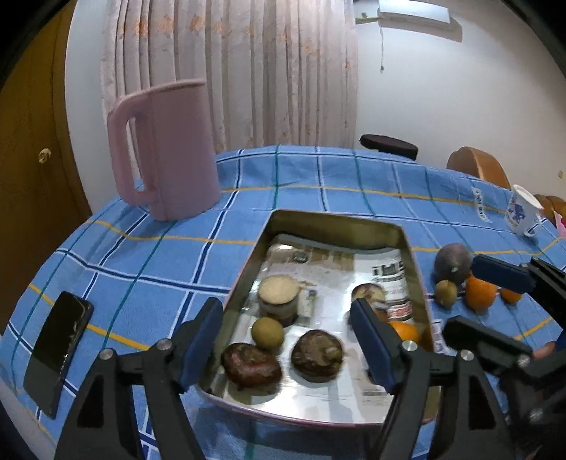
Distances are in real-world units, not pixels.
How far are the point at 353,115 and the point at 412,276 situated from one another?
254.6 cm

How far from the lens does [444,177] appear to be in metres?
0.359

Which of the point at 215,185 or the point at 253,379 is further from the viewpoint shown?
the point at 215,185

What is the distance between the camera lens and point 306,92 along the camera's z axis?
4.510 feet

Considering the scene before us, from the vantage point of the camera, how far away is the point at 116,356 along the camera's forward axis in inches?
2.40

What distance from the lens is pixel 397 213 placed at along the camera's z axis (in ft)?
1.055

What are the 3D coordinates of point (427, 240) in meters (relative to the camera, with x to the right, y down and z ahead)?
(0.206, -0.004, 0.265)

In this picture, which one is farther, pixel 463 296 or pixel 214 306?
pixel 463 296

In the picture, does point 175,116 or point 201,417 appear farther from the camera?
point 175,116

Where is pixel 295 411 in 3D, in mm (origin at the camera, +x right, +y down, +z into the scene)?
(7, 115, 117)

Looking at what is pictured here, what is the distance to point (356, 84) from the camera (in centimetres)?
186.8

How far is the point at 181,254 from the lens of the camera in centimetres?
24.5

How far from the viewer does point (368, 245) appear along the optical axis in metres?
0.243

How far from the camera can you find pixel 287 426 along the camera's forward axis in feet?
0.328

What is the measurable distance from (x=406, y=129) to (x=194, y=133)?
258.7 centimetres

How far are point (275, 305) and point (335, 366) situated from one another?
62 millimetres

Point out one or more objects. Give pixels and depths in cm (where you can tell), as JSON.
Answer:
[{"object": "metal tray", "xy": [244, 269], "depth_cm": 16.8}, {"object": "blue-patterned cup", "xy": [524, 212]}, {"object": "black phone", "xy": [58, 354]}, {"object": "small green fruit", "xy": [268, 334], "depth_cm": 14.5}, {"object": "pink jug", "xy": [166, 152], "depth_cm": 25.6}]

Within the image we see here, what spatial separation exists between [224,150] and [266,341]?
1.159 m
